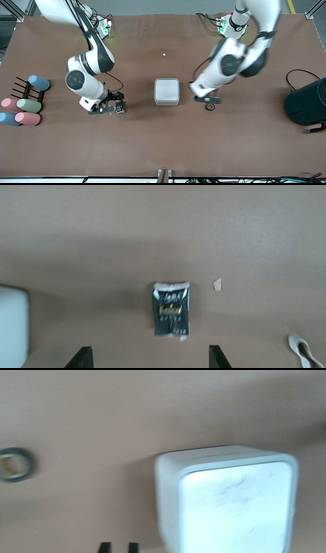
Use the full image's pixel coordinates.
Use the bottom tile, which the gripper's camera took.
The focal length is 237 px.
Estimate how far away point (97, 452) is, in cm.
35.1
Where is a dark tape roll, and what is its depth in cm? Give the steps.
Pixel: (11, 463)
Edges: (10, 448), (10, 482)
Size in the image = 482 - 448 = 34 px
Real size ≈ 5.1 cm
Distance from the camera = focal length · real size / size in the image = 237 · 5.1 / 34 = 35.5 cm
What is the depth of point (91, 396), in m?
0.33
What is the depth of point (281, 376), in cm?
35.4
